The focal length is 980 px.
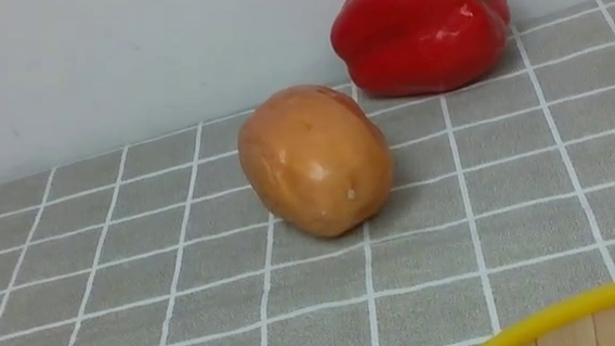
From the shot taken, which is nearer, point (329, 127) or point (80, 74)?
point (329, 127)

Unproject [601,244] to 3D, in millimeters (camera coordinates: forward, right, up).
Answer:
(374, 113, -28)

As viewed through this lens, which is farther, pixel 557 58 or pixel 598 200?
pixel 557 58

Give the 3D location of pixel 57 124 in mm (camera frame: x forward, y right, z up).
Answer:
(569, -144, 28)

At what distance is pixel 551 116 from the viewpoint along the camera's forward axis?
45.6 cm

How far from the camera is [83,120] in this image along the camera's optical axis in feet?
1.867

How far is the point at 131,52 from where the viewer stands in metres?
0.547

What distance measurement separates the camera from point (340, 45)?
511 mm

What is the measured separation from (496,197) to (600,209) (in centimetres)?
4.5

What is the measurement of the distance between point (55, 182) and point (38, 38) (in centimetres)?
8.1

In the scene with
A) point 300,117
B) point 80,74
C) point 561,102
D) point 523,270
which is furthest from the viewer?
point 80,74

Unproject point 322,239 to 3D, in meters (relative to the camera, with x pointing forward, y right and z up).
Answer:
(0.432, 0.006, -0.029)

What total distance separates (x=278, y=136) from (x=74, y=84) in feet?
0.623

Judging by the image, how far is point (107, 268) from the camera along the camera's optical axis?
1.534 ft

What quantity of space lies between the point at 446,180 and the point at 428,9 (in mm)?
89

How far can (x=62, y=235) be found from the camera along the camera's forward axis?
0.507 m

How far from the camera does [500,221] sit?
40.4 centimetres

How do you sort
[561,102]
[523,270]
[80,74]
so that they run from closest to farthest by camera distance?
[523,270] < [561,102] < [80,74]

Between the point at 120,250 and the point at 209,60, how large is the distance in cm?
13.0

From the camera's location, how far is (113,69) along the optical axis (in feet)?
1.811

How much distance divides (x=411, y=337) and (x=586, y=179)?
10.8 centimetres

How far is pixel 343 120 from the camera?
412 millimetres

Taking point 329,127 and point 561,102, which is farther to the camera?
point 561,102
